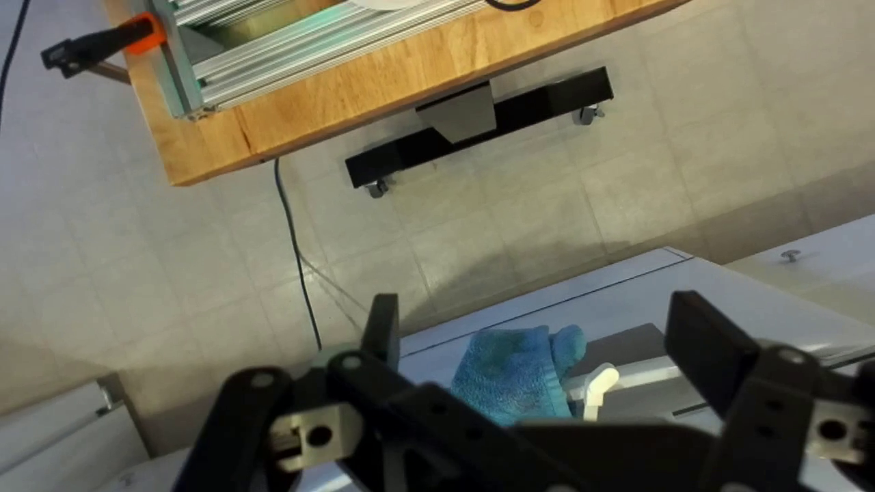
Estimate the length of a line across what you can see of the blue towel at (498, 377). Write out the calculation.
Real size ≈ 12.3 cm
Edges: (452, 381), (566, 372)
Size in the image = √((566 − 452)² + (381 − 372)²) = 114 px
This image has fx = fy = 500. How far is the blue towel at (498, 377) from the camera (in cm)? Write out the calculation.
Distance = focal length × real size / size in the image = 500 × 12.3 / 114 = 53.9 cm
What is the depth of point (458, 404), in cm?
9.3
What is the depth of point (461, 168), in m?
1.246
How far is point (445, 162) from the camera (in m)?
1.251
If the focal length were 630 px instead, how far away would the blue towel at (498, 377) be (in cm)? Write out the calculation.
Distance = focal length × real size / size in the image = 630 × 12.3 / 114 = 68.0 cm
